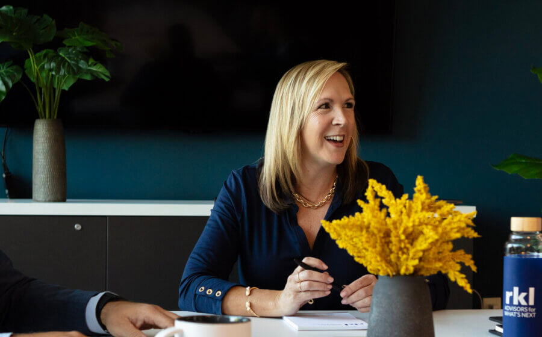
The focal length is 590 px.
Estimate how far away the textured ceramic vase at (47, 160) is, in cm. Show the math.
Edges: (49, 119), (49, 202)
True size ≈ 36.2 cm
Size in pixels = 202 - 119 = 83 px
Distance = focal length × true size / size in pixels = 590 × 36.2 / 83 = 257.3 cm
